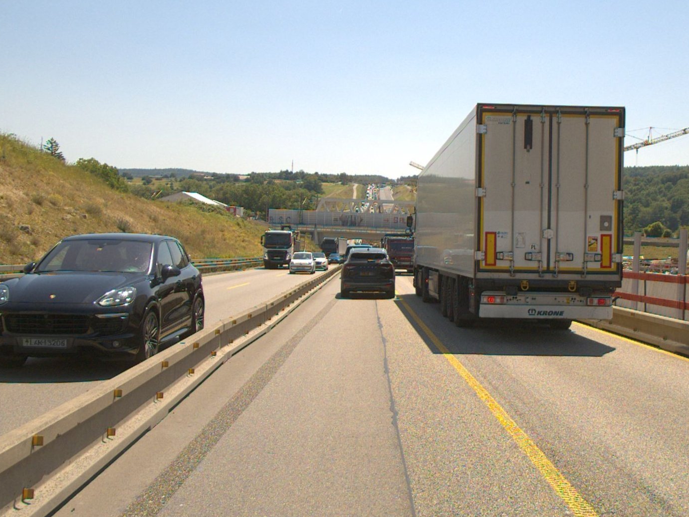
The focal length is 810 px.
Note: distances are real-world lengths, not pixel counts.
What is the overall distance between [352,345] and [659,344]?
5.45 metres

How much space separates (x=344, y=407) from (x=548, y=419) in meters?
1.93

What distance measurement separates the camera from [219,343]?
10745mm

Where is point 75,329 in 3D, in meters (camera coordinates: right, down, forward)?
(-3.34, 0.84, 10.23)

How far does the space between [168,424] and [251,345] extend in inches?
232

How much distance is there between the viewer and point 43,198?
47180 mm

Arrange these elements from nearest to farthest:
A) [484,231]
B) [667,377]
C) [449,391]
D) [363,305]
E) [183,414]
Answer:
1. [183,414]
2. [449,391]
3. [667,377]
4. [484,231]
5. [363,305]

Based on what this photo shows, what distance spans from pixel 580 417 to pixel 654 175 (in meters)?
7.06

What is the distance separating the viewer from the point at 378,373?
33.3 feet

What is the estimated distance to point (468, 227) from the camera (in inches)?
595

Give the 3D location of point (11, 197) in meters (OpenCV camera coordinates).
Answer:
(-17.73, -3.12, 43.97)

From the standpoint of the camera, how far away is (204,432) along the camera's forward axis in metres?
6.84

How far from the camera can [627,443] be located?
21.3 ft

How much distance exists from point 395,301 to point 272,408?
1671 cm

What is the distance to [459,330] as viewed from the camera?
51.7 ft

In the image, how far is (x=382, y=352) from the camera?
12168 millimetres

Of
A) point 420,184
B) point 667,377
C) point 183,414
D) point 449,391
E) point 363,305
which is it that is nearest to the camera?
point 183,414

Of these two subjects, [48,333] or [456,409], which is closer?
[456,409]

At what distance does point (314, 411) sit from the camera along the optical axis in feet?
24.9

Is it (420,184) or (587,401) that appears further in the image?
(420,184)

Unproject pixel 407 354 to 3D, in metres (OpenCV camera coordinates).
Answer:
(0.95, 1.37, 12.08)

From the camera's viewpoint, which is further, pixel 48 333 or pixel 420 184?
pixel 420 184

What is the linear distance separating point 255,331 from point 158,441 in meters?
7.15
